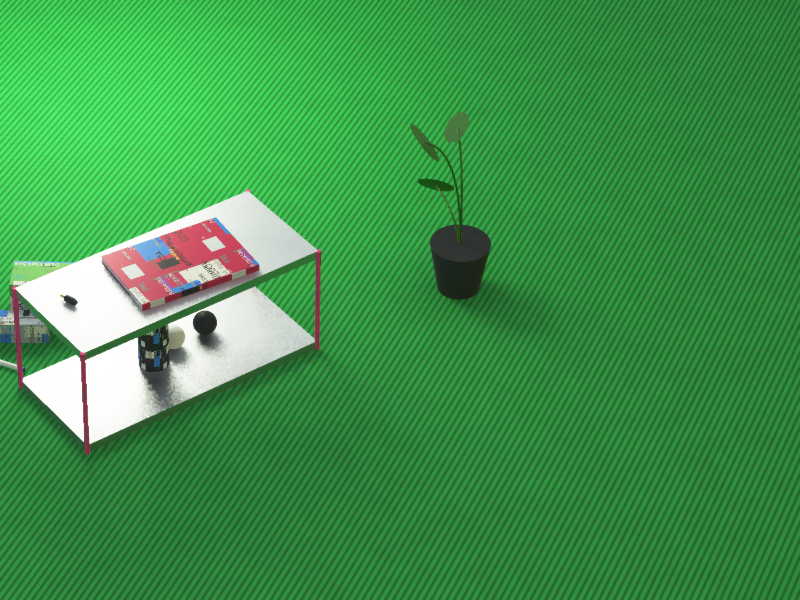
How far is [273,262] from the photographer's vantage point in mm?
5176

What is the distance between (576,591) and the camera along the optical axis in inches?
192.19

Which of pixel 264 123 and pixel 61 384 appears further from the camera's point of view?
pixel 264 123

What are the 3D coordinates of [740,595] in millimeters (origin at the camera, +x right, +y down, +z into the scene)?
(544, 472, 4885)

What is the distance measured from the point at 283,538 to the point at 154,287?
48.3 centimetres

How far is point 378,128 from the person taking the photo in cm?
586.3

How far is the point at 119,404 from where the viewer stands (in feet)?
17.001

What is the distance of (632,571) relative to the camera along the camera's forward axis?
4921 mm

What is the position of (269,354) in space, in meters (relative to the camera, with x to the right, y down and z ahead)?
(-0.226, 0.094, 5.297)

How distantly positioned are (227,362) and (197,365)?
0.171 feet

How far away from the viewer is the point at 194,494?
503.6cm

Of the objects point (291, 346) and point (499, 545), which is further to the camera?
point (291, 346)

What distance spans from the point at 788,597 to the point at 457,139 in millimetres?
1028

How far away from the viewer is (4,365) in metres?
5.272

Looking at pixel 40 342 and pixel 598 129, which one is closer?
pixel 40 342

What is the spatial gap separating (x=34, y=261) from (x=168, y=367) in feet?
1.070

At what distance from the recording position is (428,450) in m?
5.138
